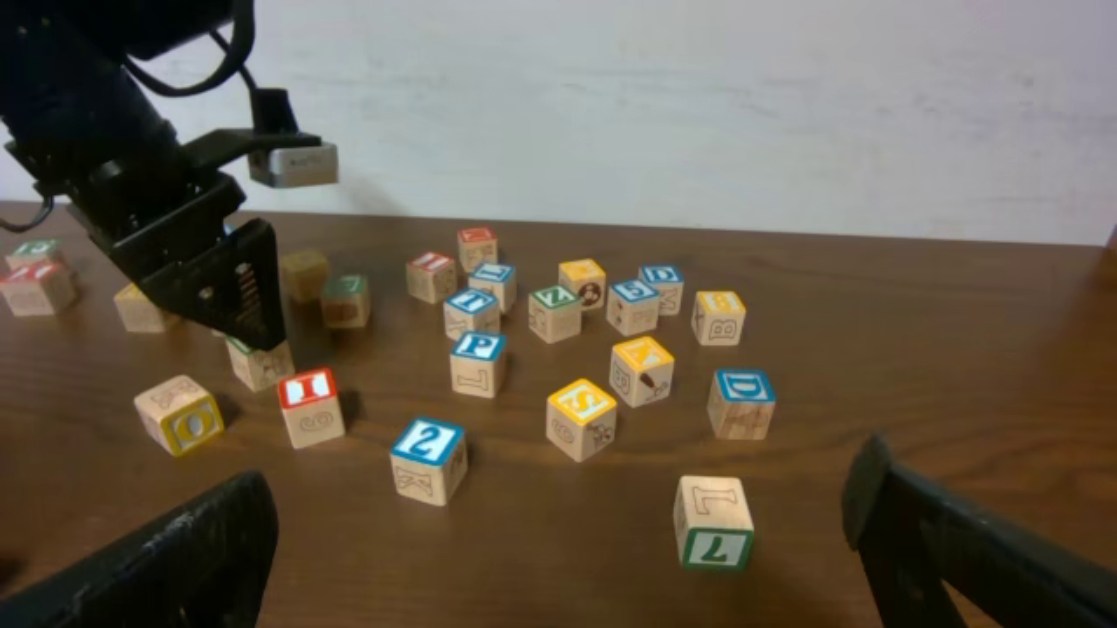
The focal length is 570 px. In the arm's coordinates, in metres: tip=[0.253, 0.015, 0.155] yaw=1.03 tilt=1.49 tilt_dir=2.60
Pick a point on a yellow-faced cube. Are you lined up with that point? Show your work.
Yellow-faced cube: pixel (177, 407)
Going straight down, the gripper lands: below the picture
Gap right in the picture ~ -0.209 m
Gap up in the picture ~ 0.177 m
Picture right, in the arm's axes = (cos(yaw), sin(yaw)) = (cos(1.03), sin(1.03)) = (0.515, 0.857)
Picture up, in the arm's axes = (-sin(yaw), cos(yaw)) = (-0.857, 0.515)
Move = gap right * picture right + gap up * picture up = -0.209 * (0.515, 0.857) + 0.177 * (-0.857, 0.515) = (-0.259, -0.088) m
Target = tip + move = (0.253, 0.015) + (-0.259, -0.088) = (-0.006, -0.073) m
Distance to move = sqrt((-0.259)**2 + (-0.088)**2) = 0.274 m
Lined up (within 0.02 m)? 0.274 >= 0.02, so no
